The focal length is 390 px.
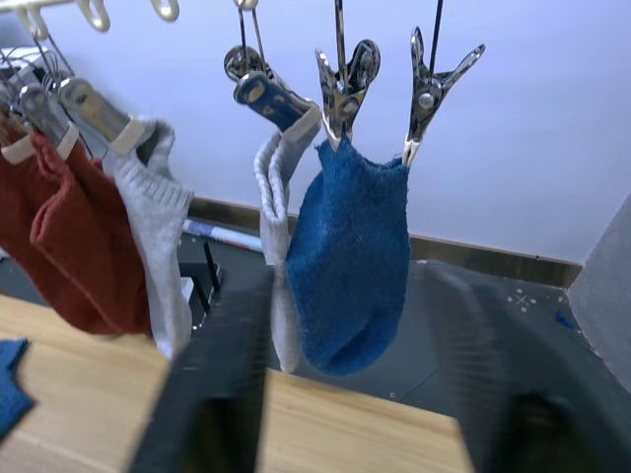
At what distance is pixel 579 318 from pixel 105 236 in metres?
1.109

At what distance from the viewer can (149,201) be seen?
0.753ft

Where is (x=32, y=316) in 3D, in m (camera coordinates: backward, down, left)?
(-0.351, 0.077, 0.262)

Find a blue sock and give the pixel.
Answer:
(349, 256)

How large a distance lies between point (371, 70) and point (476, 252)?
3.258ft

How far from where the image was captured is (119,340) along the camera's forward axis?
0.329m

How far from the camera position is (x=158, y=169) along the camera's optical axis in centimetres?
23.0

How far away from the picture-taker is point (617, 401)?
82.8cm

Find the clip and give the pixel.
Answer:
(435, 88)

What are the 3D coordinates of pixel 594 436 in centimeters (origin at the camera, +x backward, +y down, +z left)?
(-6.1, 3.2, -4.4)

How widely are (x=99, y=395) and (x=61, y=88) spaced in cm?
22.5

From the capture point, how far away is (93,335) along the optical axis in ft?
1.093

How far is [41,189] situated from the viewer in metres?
0.247

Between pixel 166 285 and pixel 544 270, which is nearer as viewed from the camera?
pixel 166 285

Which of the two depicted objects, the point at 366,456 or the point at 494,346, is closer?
the point at 494,346

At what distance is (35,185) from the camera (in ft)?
0.802

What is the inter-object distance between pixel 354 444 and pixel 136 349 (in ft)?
0.634

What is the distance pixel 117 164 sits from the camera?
0.735 ft

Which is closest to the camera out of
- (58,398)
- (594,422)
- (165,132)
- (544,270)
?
(594,422)
